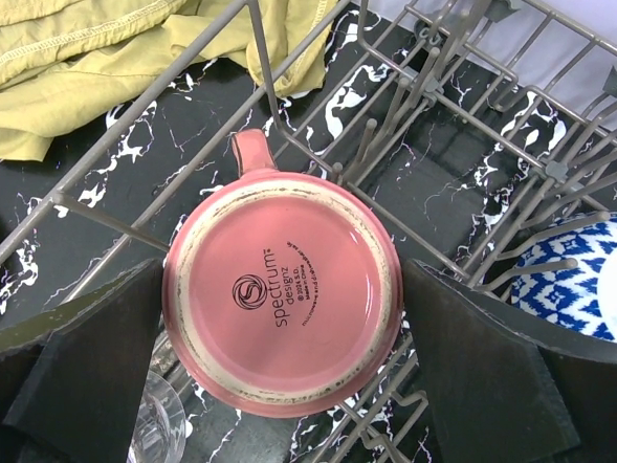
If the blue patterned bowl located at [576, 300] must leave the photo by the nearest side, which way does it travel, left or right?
right
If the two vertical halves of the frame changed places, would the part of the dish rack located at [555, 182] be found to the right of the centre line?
no
